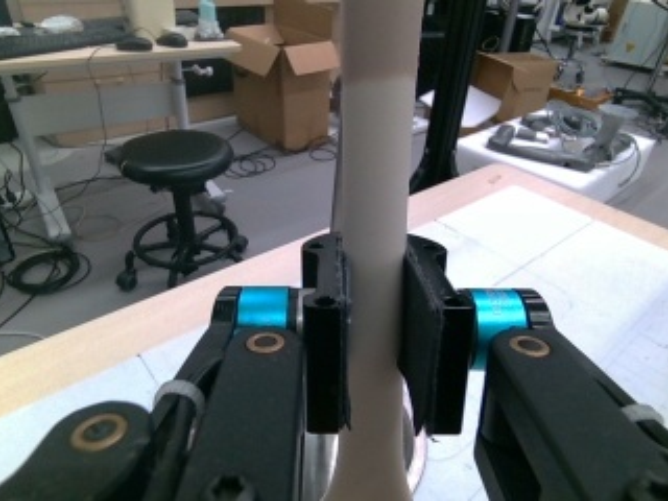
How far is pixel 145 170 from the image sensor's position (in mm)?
1168

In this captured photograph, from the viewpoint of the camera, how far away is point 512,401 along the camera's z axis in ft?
0.21

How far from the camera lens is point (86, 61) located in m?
1.28

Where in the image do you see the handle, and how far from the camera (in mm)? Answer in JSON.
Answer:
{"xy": [374, 157], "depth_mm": 89}

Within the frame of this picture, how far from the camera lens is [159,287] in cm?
147.5

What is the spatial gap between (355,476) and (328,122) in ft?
8.66

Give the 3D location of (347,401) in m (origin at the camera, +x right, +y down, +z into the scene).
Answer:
(0.002, 0.028, 0.084)

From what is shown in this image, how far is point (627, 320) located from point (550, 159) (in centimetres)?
171.3

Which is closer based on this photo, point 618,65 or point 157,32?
point 157,32

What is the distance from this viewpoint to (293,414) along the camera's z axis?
0.182ft

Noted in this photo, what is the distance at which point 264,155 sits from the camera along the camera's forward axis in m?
2.39

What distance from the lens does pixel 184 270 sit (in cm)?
140.6

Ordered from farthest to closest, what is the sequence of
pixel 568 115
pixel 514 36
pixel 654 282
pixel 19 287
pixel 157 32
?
pixel 514 36
pixel 568 115
pixel 157 32
pixel 19 287
pixel 654 282

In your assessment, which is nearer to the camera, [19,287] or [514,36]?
[19,287]

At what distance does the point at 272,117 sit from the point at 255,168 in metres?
0.33

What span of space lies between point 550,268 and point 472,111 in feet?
7.47

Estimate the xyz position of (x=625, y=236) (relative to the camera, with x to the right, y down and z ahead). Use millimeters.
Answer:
(397, -18, 620)

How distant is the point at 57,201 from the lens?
1.73m
